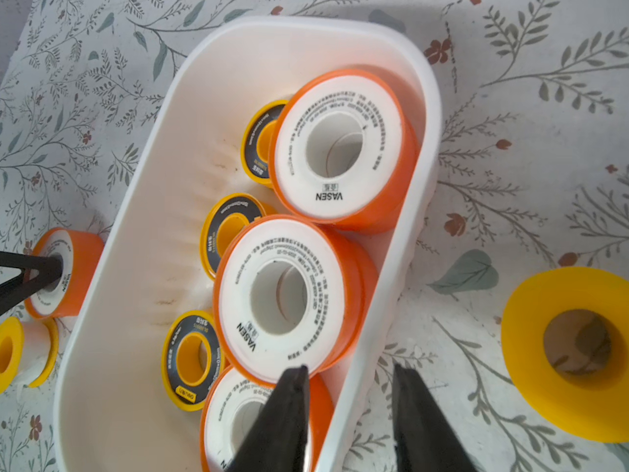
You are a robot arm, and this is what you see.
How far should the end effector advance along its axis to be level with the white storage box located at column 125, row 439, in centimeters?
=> About 5 centimeters, forward only.
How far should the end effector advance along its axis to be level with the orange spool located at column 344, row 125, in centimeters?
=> About 10 centimeters, forward only.
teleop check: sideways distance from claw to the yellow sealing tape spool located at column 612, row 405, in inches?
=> I'd say 4 inches right.
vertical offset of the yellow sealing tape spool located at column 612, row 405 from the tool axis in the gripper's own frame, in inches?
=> Move the gripper 1 inch down.
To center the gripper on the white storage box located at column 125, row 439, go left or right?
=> Going by the photo, left.
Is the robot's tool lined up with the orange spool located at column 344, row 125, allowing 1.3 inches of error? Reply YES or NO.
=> NO
